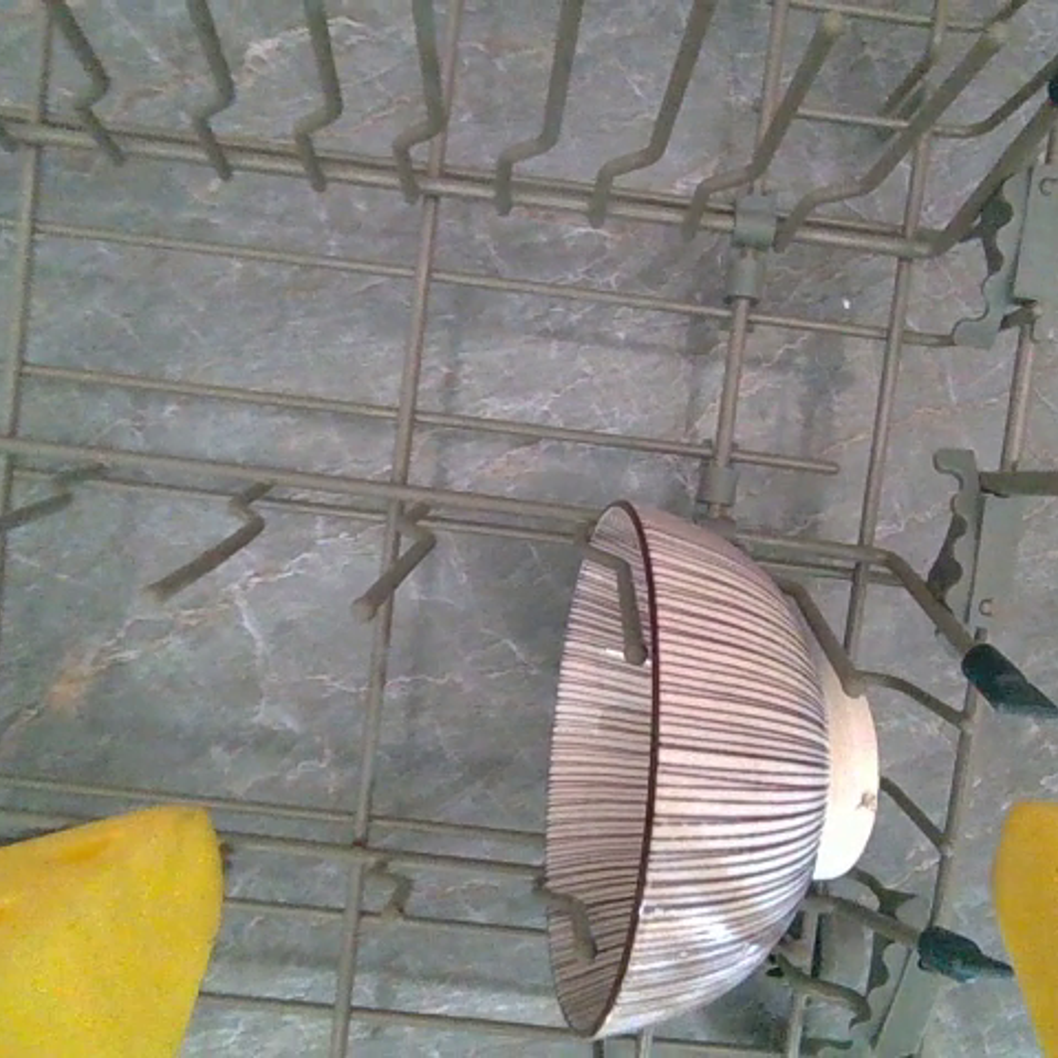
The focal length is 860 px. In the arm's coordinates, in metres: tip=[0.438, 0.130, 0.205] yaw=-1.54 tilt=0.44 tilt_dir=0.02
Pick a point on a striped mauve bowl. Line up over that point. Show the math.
Striped mauve bowl: pixel (691, 765)
Spot straight below the gripper: (603, 650)
Offset right in the picture ≈ 0.014 m
Offset up in the picture ≈ -0.005 m
Picture right, in the arm's axes = (cos(yaw), sin(yaw)) = (cos(-1.54), sin(-1.54)) = (0.031, -1.000)
Picture up, in the arm's axes = (-sin(yaw), cos(yaw)) = (1.000, 0.031)
Move = offset right × picture right + offset up × picture up = 0.014 × (0.031, -1.000) + (-0.005) × (1.000, 0.031) = (-0.005, -0.014) m
New position = tip + move = (0.438, 0.130) + (-0.005, -0.014) = (0.433, 0.116) m
Distance to move = √((-0.005)² + (-0.014)²) = 0.015 m
Already lined up (within 0.02 m)? 0.015 < 0.02, so yes
